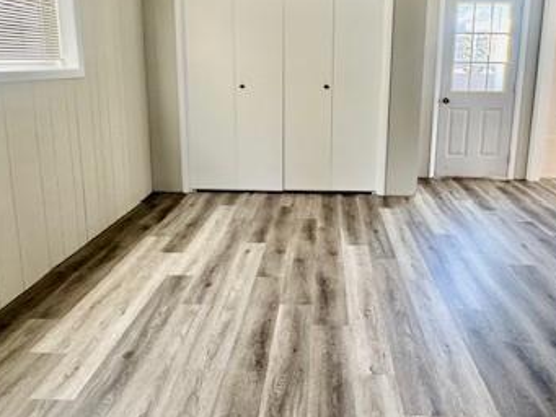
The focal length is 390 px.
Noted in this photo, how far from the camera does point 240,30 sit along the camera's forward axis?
137 inches

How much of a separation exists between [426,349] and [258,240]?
149 cm

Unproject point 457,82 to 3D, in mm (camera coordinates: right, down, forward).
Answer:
(2030, -1433, 3960)

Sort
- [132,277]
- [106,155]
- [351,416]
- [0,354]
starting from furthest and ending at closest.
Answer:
[106,155], [132,277], [0,354], [351,416]

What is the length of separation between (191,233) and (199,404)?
5.40 ft

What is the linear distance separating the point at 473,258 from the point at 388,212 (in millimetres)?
951

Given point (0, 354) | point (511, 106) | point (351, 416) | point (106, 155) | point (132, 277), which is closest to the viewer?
point (351, 416)

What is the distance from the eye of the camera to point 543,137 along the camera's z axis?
396 cm

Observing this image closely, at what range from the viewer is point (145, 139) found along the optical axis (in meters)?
3.85

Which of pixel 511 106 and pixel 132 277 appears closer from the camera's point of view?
pixel 132 277

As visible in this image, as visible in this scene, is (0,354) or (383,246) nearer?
(0,354)

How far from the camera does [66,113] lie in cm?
259

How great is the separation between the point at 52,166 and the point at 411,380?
231cm

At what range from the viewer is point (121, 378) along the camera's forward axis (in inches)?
73.4

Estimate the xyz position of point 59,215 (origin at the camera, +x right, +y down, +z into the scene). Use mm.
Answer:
(-1349, -4, 2674)

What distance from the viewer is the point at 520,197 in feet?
12.2

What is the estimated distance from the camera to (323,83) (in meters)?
3.57

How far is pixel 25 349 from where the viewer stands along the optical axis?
207 centimetres

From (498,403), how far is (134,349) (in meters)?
1.58

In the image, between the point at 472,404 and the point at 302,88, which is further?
the point at 302,88

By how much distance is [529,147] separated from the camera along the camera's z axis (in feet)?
13.4

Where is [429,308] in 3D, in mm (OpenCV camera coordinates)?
(850, 518, 2183)

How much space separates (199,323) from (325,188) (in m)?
2.15
